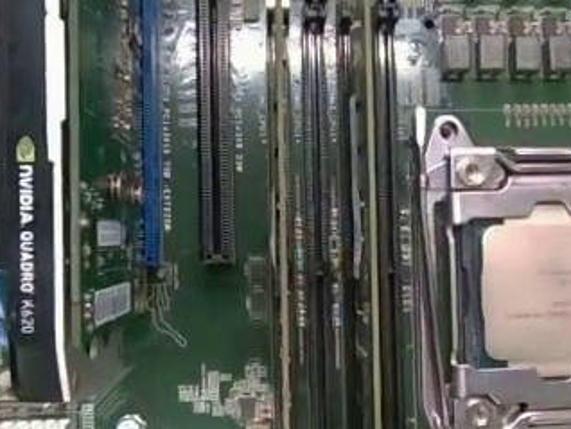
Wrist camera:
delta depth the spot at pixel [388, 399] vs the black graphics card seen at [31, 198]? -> 6.6 cm
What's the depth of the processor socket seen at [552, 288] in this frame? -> 19.8 cm
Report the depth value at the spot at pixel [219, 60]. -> 20.4 cm
